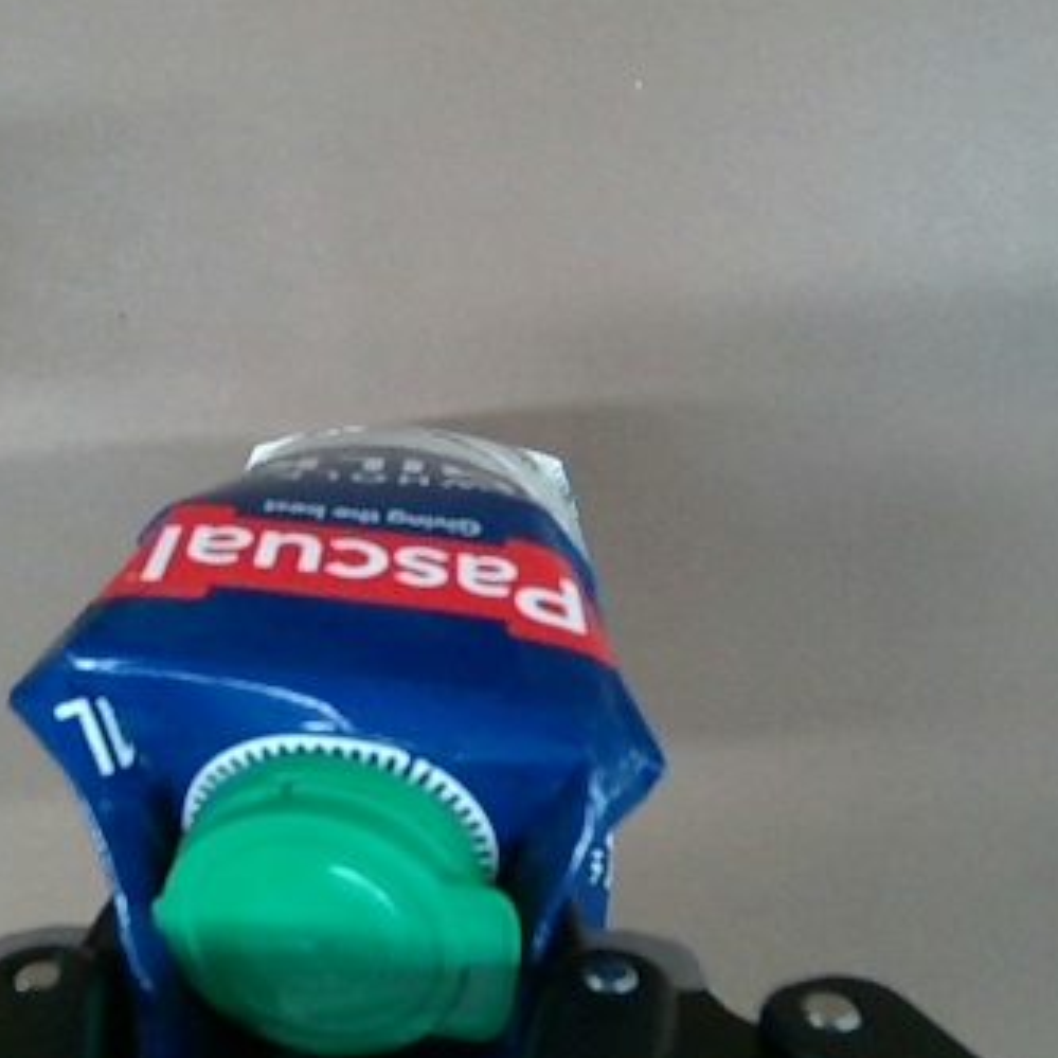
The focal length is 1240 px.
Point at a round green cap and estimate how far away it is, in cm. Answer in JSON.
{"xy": [332, 907], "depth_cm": 10.9}
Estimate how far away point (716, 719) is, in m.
0.374
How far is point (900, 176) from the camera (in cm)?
35.6
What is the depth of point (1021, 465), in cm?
36.8
